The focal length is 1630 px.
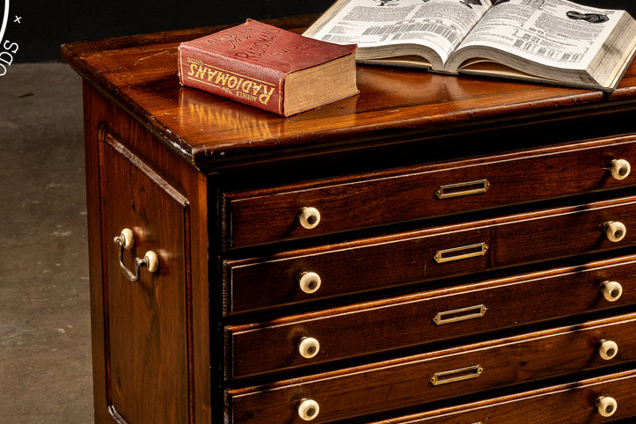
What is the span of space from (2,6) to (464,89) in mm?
3646

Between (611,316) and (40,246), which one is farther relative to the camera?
(40,246)

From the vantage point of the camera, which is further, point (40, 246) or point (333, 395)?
point (40, 246)

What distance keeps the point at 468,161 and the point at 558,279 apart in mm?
307

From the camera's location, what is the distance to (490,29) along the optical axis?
2.88 m

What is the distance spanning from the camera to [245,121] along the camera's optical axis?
8.53ft

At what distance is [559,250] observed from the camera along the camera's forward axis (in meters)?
2.85

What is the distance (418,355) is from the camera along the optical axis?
111 inches

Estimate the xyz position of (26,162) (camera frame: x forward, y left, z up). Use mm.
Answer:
(5169, 917, 156)

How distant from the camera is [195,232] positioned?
262 centimetres

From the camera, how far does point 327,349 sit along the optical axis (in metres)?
2.73

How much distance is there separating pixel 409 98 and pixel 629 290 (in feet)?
1.91

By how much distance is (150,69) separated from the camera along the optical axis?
2.88 m

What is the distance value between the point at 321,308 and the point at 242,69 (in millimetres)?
415

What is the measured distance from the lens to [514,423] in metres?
2.93

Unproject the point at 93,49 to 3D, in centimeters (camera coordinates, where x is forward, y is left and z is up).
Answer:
(300, 41, 30)

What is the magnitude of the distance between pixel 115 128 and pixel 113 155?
51mm

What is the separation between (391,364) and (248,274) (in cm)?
34

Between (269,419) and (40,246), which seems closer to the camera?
(269,419)

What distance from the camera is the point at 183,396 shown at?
281cm

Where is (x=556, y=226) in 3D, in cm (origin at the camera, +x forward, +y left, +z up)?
(283, -42, -3)
